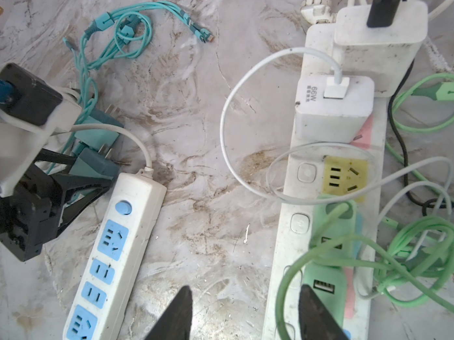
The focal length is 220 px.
<question>How far left/right must the TCP travel to sit in line with the white charger at (x=333, y=114)? Write numbers in words.</question>
<answer>right six centimetres</answer>
<question>From what the wrist cam shows, up or down to be dead-on the white charger at (x=333, y=114)?</question>
<answer>up</answer>
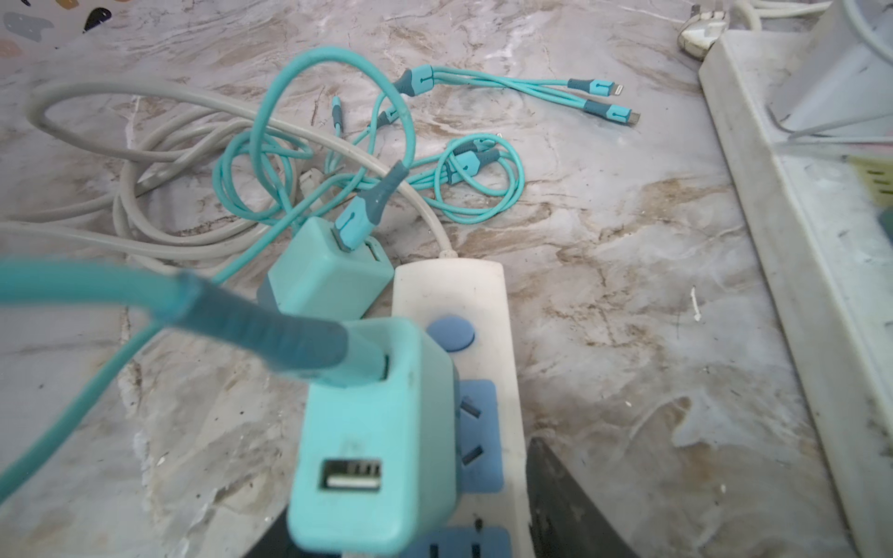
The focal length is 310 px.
<question>How far left/right must the TCP travel to sit in line with the teal plug at (x=383, y=459)? Write numbers in words.</question>
<answer>left one centimetre</answer>
<question>From what the wrist cam shows, up or down to be dead-on the small white power strip at (x=454, y=289)?</question>
<answer>up</answer>
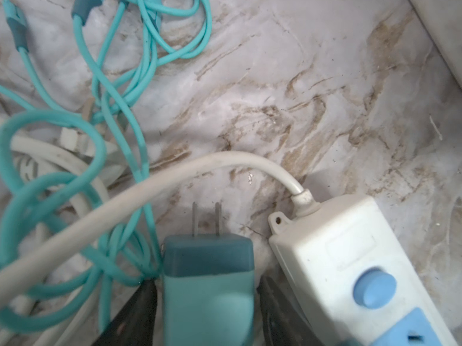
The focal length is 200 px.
<question>From what the wrist cam shows, up or down to be dead-on the teal charger plug?</question>
<answer>up</answer>
